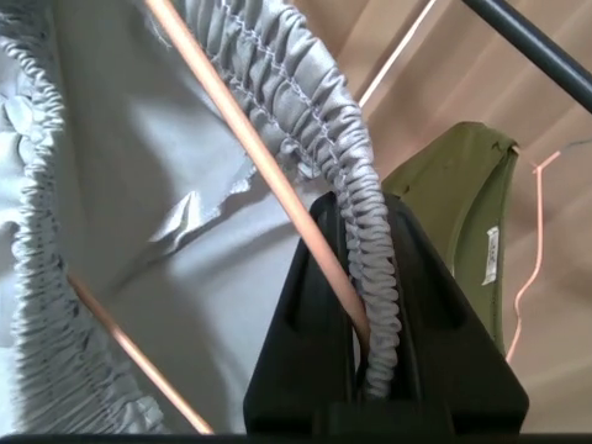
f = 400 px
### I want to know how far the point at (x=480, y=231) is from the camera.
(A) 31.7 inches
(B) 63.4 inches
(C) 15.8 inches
(C)

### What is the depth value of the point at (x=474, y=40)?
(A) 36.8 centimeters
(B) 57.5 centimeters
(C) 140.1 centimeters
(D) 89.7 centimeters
(B)

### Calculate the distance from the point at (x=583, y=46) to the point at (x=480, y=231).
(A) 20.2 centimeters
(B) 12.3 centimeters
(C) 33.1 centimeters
(C)

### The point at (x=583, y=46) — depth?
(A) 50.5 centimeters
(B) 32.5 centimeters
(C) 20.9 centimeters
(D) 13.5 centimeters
(A)

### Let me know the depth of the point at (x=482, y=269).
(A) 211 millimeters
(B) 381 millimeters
(B)

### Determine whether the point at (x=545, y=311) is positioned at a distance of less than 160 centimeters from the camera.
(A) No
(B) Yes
(B)

